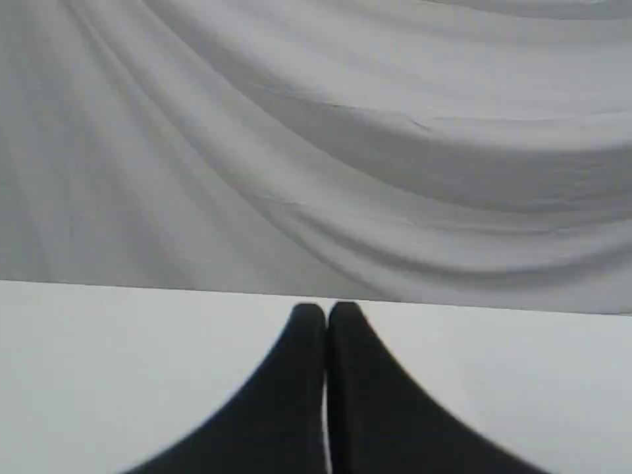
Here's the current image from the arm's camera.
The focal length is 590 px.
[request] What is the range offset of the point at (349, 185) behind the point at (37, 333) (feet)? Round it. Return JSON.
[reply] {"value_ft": 2}
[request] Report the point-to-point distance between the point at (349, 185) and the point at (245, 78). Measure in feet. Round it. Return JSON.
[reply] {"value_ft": 1}
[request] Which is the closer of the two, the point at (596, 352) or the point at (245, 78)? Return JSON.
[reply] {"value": "point at (596, 352)"}
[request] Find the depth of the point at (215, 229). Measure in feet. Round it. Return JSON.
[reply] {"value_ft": 5}
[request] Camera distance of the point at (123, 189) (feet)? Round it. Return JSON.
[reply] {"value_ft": 5}
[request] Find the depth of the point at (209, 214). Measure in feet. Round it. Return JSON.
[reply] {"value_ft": 5}
